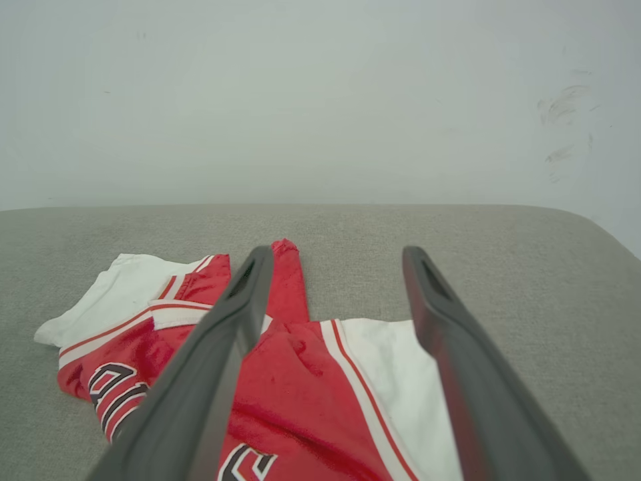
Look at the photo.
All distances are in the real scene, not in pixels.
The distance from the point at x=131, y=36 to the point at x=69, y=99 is 199mm.
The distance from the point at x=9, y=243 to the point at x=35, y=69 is 383mm.
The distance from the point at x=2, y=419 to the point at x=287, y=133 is 545mm.
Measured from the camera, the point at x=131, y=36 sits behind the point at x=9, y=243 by 102mm.
